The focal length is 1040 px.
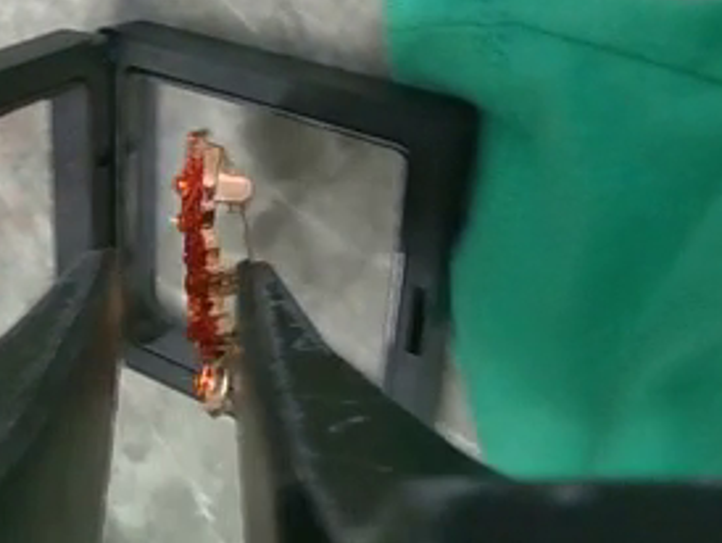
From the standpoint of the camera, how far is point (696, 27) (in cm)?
13.6

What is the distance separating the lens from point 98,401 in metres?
0.117

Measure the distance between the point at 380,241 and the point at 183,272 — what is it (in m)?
0.045

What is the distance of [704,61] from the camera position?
13.6cm

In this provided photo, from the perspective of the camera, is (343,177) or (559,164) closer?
(559,164)

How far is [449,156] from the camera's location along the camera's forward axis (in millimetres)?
152

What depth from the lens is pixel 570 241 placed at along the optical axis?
0.474 ft

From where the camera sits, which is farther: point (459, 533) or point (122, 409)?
point (122, 409)

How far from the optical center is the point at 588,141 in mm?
142

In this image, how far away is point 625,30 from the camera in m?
0.139

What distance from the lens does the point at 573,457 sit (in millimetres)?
152

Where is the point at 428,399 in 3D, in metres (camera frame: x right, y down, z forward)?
(0.011, 0.021, 0.183)

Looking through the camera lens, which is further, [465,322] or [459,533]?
[465,322]

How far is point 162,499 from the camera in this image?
0.769 feet

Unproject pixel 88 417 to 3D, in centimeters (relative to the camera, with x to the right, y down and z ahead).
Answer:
(-2.8, 1.5, 10.7)

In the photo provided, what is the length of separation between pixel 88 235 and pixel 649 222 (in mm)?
103

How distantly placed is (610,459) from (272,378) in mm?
65

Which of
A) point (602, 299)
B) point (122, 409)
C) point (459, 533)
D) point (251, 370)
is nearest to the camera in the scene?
point (459, 533)

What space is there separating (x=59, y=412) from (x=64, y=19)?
12.1 centimetres

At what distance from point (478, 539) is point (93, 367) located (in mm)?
83

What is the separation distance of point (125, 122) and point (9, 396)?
102 millimetres

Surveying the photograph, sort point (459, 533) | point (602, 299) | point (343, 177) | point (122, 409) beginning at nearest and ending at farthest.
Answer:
point (459, 533), point (602, 299), point (343, 177), point (122, 409)

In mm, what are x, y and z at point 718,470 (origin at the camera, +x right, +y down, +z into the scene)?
(44, 24, 138)
